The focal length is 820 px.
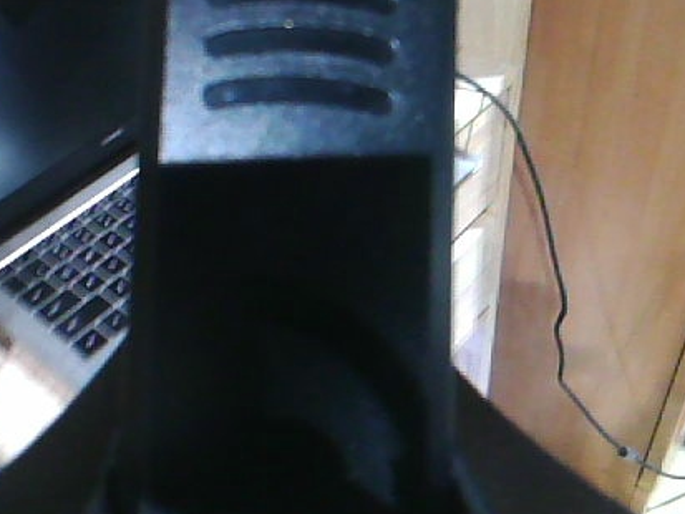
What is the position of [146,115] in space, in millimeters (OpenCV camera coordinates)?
(-20, -15, 82)

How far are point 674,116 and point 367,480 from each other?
0.77 m

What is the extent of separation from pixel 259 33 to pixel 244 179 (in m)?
0.01

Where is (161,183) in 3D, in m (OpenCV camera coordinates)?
(-0.018, -0.007, 0.080)

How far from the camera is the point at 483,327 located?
0.93 metres

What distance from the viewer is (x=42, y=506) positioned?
0.07 m

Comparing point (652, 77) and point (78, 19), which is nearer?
point (78, 19)

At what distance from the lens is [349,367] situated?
8.2 cm

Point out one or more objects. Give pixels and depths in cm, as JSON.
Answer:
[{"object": "stapler", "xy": [297, 42], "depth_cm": 8.1}, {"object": "darker brown wooden panel", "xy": [667, 141], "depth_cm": 79.6}]

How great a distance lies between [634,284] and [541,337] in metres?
0.19

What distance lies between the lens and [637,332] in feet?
3.23

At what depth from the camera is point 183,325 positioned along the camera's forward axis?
3.17 inches

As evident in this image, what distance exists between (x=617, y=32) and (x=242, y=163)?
75.1cm

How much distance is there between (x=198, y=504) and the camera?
0.08m

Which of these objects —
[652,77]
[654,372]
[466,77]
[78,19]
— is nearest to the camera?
[78,19]

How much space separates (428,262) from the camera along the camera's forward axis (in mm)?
84

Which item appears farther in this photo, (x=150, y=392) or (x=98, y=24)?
(x=98, y=24)

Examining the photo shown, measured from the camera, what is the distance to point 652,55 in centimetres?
74.9
